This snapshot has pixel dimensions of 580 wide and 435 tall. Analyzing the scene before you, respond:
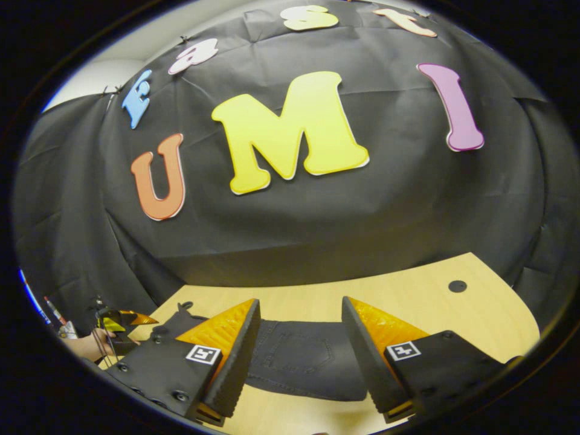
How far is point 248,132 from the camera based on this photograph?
0.458 m

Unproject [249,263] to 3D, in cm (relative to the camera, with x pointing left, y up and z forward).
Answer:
(12.9, -16.4, 59.7)

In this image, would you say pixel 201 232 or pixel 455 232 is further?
pixel 201 232

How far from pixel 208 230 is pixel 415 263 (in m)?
0.666

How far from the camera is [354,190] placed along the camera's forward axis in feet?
1.450

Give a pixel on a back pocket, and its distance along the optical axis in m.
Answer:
(303, 362), 0.273 m

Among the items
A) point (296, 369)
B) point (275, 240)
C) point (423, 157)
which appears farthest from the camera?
point (275, 240)

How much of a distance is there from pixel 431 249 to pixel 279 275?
484 millimetres

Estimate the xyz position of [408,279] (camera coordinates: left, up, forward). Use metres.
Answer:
(-0.334, -0.197, 0.449)

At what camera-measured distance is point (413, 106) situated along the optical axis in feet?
1.102

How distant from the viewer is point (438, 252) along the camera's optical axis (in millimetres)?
453

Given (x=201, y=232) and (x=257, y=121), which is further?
(x=201, y=232)

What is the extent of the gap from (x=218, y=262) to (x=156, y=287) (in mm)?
466

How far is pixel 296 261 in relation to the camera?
0.554 metres

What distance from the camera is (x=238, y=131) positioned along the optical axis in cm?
46.3

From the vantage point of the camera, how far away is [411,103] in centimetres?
33.5

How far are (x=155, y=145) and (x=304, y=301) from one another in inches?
31.21

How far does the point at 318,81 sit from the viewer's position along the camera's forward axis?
37.6 centimetres
